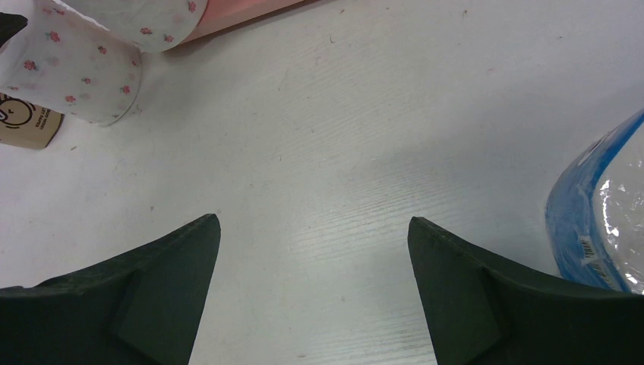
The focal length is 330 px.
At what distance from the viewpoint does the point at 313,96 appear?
11.66 inches

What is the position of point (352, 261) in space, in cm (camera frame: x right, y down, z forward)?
(2.6, 6.2, 25.5)

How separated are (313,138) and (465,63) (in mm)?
133

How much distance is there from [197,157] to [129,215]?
113mm

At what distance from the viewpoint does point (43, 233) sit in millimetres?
435

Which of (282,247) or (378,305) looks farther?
(282,247)

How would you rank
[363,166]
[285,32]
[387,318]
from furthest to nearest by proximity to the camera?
[285,32] → [363,166] → [387,318]

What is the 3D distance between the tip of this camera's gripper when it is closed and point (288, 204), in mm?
140

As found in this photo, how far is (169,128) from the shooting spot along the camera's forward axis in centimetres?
36.7

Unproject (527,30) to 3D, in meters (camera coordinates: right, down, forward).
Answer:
(0.148, -0.108, 0.232)

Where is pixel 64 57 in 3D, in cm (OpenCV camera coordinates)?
(-25.7, -12.6, 32.8)

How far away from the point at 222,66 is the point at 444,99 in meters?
0.230

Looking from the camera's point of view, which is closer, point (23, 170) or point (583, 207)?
point (583, 207)

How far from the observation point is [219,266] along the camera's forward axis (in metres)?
0.307

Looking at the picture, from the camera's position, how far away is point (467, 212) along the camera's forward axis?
228mm

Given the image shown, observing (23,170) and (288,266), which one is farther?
(23,170)

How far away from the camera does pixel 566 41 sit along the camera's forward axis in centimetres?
22.0

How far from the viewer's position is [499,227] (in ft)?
0.716

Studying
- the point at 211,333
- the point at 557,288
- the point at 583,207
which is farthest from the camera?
the point at 211,333

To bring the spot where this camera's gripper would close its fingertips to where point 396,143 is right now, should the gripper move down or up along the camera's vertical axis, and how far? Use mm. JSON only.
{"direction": "up", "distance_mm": 48}

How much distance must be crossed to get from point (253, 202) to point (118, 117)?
23.5 centimetres

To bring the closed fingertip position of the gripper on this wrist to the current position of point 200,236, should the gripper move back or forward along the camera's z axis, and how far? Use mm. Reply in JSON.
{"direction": "back", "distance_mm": 25}

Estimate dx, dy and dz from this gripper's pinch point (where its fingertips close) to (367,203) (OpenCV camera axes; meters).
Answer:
(0.040, -0.002, 0.109)

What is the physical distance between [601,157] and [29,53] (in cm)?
43.6

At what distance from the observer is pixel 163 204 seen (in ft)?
1.153

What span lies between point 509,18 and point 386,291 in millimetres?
219

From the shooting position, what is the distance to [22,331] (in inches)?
2.03
